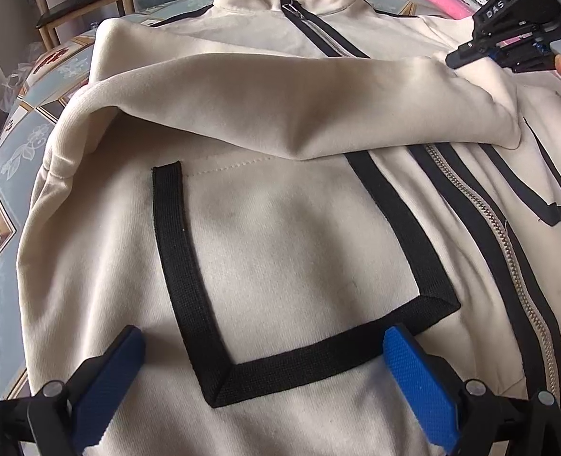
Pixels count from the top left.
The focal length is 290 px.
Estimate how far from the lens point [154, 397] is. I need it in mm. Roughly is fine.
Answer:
About 90 mm
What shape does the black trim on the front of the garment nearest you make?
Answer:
An angular U shape
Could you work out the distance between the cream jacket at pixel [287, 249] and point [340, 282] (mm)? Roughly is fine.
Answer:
About 26 mm
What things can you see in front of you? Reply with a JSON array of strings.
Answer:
["cream zip-up jacket with black trim", "patterned table covering", "chair", "blue-padded gripper fingers", "part of another black robotic gripper"]
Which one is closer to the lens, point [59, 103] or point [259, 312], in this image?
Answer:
Point [259, 312]
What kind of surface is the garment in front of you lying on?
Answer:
It is lying on a surface with a patterned blue-grey covering.
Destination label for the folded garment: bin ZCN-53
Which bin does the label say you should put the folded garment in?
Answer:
The folded garment should go in bin ZCN-53.
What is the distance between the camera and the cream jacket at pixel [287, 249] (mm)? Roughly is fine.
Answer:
About 125 mm
